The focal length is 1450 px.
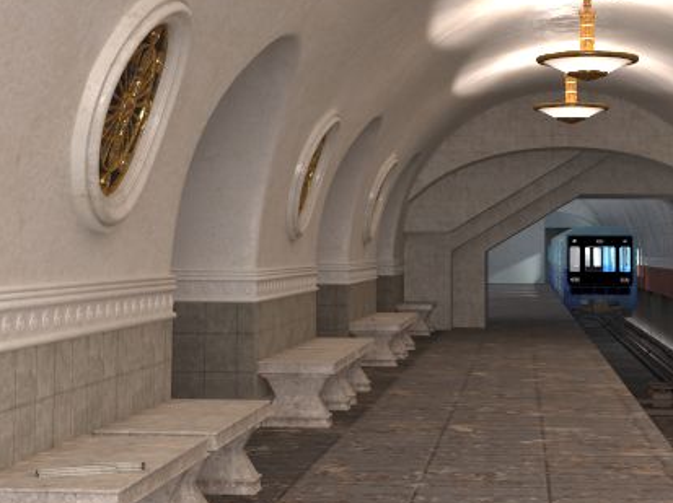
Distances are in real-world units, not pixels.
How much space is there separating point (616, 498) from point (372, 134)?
8.88 meters

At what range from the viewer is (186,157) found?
8.59 m

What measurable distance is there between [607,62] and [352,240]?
16.0 ft

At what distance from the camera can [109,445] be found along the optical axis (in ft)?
21.7

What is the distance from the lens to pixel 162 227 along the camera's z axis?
835 centimetres

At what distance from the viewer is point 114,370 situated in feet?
24.7

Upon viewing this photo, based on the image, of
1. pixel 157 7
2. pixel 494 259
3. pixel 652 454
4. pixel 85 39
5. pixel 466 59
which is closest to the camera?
pixel 85 39

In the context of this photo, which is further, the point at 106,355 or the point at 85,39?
the point at 106,355

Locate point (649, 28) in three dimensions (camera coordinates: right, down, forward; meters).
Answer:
(3.55, -2.53, 16.11)

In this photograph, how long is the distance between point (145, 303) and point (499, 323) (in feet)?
65.9

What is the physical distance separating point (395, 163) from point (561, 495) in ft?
36.2

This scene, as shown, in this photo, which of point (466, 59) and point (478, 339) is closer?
point (466, 59)

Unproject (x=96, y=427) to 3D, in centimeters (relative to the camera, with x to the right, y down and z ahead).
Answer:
(-116, 85, 723)

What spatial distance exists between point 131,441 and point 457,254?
19674mm

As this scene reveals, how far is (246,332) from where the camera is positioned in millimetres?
11384

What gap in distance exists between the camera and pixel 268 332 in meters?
11.9

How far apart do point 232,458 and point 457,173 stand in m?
16.6

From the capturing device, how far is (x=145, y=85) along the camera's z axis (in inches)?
297

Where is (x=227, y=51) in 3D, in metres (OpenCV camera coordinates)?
(-0.64, -1.18, 8.51)

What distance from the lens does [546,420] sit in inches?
467

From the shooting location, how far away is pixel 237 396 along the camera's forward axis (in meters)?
11.4

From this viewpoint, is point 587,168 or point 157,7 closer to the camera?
point 157,7

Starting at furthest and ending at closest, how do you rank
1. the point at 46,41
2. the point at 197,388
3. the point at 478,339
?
1. the point at 478,339
2. the point at 197,388
3. the point at 46,41
